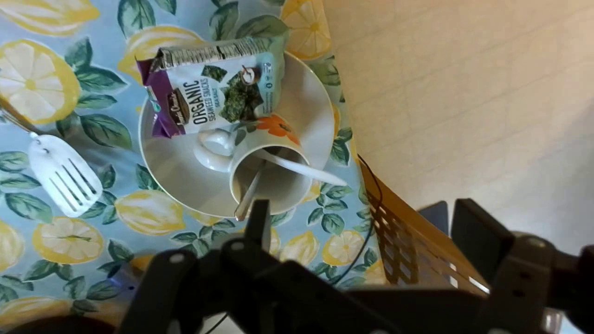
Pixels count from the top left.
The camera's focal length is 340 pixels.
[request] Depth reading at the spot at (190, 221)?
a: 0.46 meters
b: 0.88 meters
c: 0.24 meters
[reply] a
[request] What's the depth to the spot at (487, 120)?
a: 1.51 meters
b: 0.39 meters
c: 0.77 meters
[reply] a
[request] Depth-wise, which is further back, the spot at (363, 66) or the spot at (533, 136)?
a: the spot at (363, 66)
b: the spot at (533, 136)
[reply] b
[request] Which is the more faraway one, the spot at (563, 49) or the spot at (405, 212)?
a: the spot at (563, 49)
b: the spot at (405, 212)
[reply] a
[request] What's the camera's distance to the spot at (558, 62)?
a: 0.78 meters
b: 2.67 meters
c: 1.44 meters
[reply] c
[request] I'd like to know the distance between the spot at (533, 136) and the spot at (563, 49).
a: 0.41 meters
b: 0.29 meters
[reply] a
